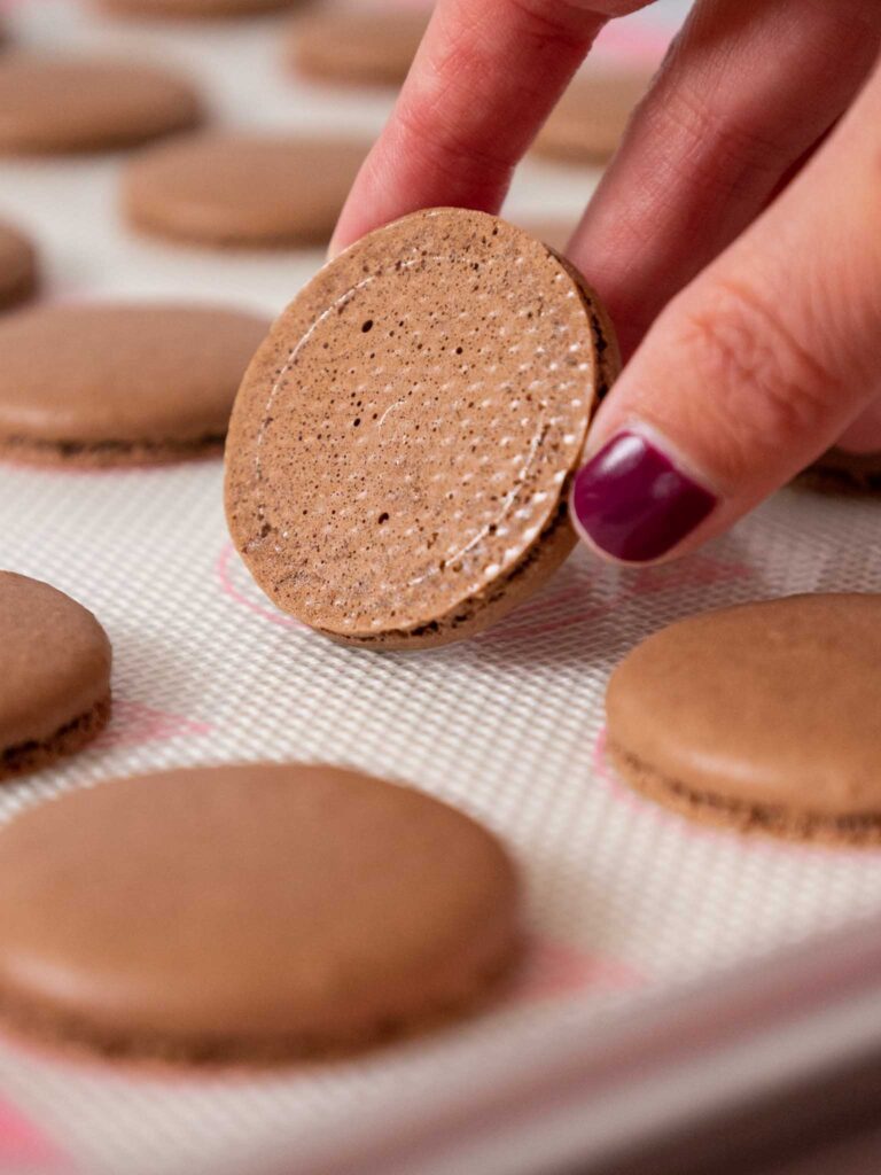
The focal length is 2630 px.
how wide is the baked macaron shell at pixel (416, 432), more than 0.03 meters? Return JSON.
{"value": true}
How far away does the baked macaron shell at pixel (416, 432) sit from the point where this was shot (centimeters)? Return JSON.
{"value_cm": 24.3}
